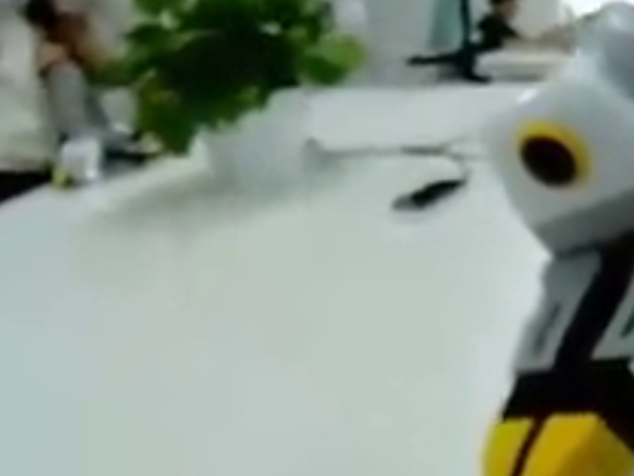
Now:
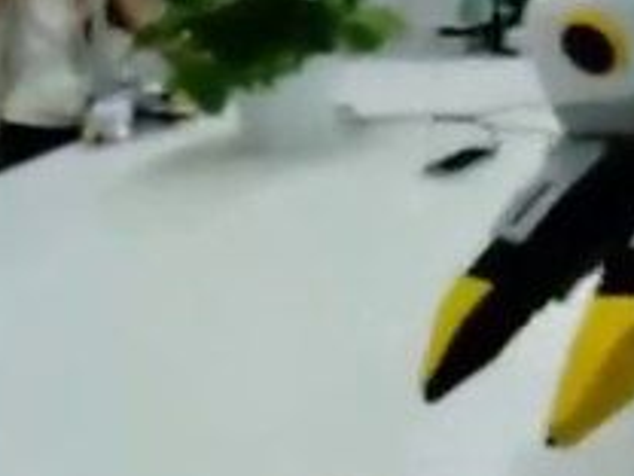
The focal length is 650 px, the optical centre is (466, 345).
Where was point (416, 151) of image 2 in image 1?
[385, 184]
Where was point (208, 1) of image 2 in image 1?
[171, 39]
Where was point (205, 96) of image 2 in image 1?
[172, 135]
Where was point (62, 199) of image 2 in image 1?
[31, 246]
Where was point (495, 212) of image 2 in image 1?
[465, 247]
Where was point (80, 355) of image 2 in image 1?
[43, 412]
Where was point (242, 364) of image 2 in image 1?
[204, 421]
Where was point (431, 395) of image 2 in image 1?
moved
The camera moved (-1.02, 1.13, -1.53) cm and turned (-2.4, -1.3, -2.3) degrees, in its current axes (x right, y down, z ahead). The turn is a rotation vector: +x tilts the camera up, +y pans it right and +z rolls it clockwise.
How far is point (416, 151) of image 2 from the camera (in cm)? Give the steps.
Match in image 1: (385, 184)
Lens distortion: too large to triangulate
Estimated depth ~ 80.4 cm
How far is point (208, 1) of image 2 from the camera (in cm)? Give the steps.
Match in image 1: (171, 39)
Lens distortion: too large to triangulate
Estimated depth ~ 69.1 cm
